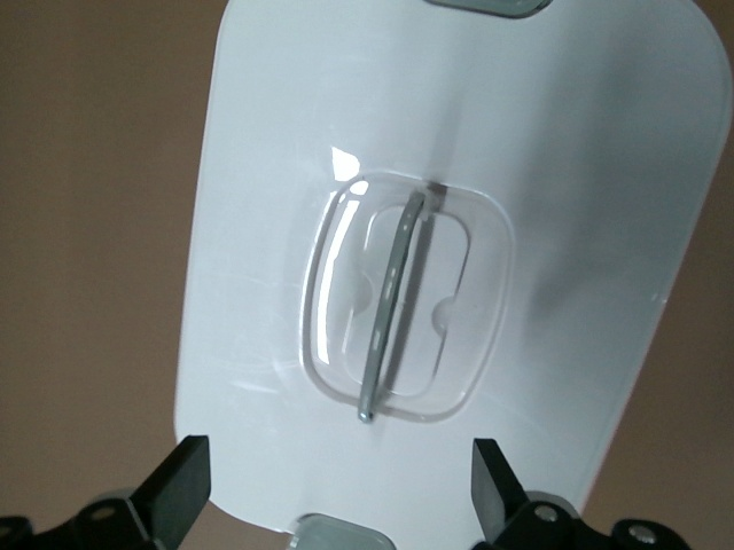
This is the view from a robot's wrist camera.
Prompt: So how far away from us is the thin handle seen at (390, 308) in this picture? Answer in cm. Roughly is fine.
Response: approximately 22 cm

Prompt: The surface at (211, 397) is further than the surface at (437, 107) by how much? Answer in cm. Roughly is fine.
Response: approximately 5 cm

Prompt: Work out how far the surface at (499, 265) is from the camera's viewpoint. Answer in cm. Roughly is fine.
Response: approximately 21 cm

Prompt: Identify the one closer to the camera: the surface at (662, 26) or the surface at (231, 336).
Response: the surface at (662, 26)

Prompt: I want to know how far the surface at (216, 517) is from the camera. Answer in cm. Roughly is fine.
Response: approximately 28 cm

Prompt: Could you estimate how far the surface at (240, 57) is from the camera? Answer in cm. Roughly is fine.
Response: approximately 21 cm

